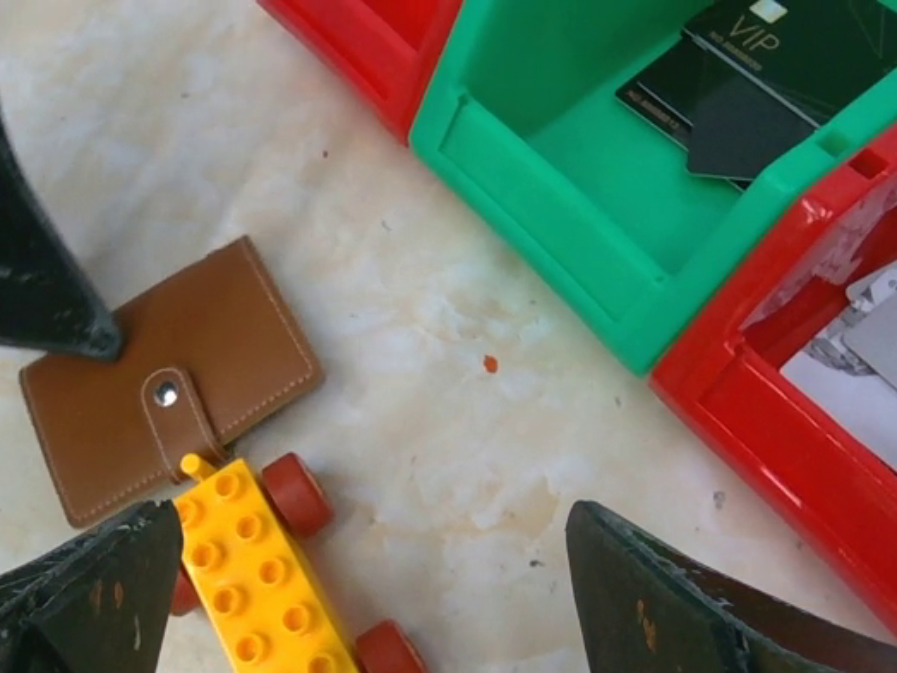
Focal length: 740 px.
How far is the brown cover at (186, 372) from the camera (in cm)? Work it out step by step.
Physical span: about 10.5 cm
Edge pixels: (45, 454), (290, 313)
Span in pixels = sqrt((290 - 45)^2 + (454 - 313)^2) = 283 px
Depth = focal length * physical span / span in pixels = 740 * 10.5 / 283 = 27.5 cm
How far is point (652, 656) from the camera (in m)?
0.103
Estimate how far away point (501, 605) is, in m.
0.233
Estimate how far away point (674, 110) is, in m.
0.274
